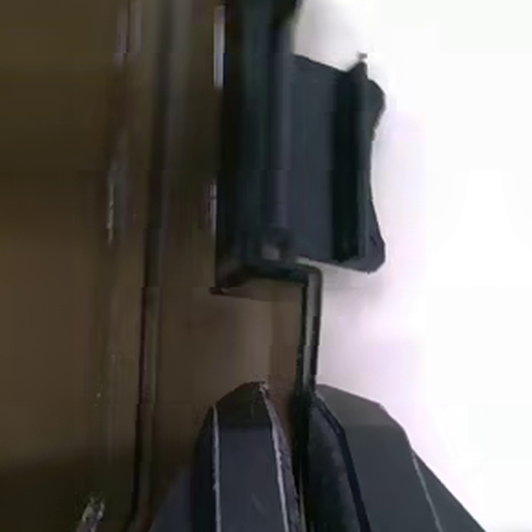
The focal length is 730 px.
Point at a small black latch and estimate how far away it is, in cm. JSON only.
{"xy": [298, 117], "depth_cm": 10.6}
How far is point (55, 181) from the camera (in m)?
0.10
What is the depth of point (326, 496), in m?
0.07
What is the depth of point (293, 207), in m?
0.10
